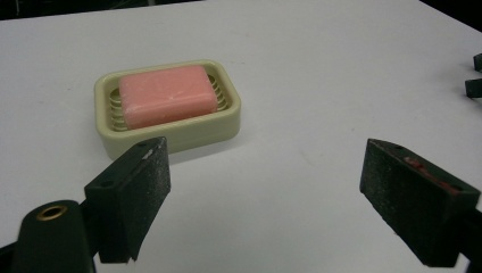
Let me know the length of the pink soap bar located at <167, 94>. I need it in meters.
around 0.073 m

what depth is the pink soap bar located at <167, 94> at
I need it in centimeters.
About 20.4 cm.

